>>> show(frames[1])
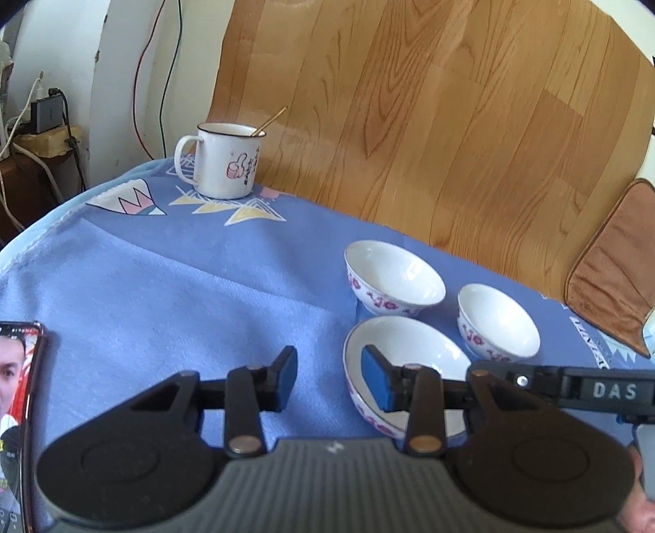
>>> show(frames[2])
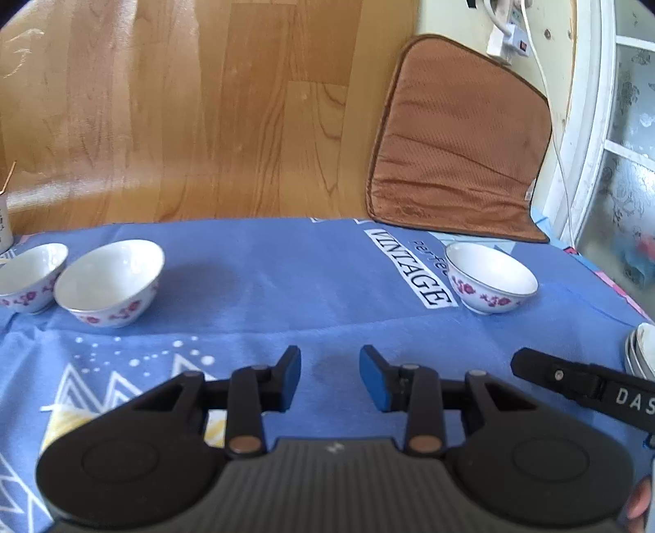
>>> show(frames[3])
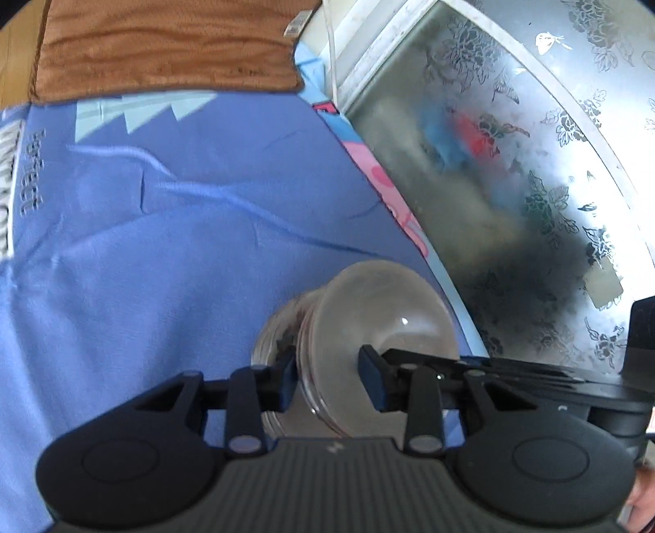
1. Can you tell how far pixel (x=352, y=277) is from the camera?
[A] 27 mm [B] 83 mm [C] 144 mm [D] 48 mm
[C] 144 mm
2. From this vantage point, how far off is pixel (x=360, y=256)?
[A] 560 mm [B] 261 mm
[B] 261 mm
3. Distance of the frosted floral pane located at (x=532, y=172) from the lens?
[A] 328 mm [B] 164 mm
[A] 328 mm
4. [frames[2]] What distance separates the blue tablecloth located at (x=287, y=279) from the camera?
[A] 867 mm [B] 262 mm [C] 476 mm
[B] 262 mm
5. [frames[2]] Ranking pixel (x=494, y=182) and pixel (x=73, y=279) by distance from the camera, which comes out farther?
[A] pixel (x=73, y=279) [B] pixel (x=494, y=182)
[B] pixel (x=494, y=182)
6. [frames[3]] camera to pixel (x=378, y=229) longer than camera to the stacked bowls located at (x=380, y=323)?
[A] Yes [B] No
[A] Yes
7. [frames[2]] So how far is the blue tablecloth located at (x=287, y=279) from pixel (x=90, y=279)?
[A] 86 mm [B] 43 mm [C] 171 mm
[C] 171 mm
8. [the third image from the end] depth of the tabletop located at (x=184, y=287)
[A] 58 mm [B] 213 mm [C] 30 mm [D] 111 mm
[B] 213 mm
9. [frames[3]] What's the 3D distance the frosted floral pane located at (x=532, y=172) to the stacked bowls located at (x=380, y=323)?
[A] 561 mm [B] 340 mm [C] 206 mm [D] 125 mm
[B] 340 mm
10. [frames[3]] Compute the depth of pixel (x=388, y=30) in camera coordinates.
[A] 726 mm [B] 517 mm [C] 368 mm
[C] 368 mm
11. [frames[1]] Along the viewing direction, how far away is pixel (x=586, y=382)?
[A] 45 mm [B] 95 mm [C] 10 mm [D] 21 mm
[B] 95 mm
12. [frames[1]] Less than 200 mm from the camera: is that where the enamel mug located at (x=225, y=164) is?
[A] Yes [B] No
[B] No
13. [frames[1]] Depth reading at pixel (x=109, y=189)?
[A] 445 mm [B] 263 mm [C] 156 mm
[B] 263 mm
